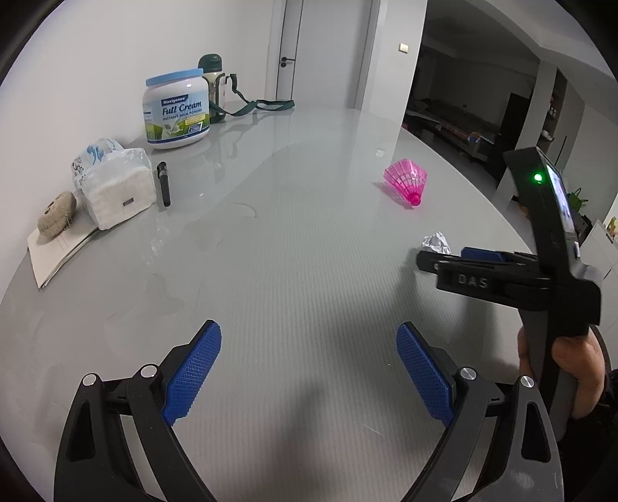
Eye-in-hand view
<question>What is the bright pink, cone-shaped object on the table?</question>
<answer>It is a shuttlecock.</answer>
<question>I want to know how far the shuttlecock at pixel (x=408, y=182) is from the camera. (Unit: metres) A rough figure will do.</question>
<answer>around 0.30 metres</answer>
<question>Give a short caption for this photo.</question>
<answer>Handheld grippers over a cluttered table</answer>
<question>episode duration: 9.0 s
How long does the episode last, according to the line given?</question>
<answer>The episode lasts 9.0 s.</answer>
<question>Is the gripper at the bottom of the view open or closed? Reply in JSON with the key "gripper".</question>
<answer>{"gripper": "open"}</answer>
